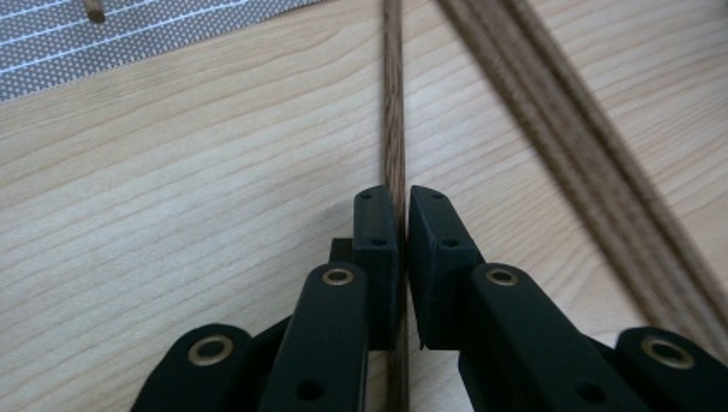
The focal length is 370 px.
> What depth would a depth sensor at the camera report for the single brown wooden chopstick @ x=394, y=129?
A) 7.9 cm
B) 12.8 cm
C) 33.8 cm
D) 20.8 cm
B
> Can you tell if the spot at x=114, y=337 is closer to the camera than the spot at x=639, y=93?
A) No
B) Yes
B
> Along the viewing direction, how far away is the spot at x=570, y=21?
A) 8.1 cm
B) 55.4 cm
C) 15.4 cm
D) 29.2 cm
C
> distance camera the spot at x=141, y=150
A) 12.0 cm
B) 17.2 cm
A
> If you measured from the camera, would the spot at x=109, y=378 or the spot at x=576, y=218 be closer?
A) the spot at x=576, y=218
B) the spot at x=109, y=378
B
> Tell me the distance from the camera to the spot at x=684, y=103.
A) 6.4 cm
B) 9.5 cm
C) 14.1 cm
C
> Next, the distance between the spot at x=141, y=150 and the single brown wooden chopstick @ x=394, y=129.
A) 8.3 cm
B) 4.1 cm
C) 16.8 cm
A
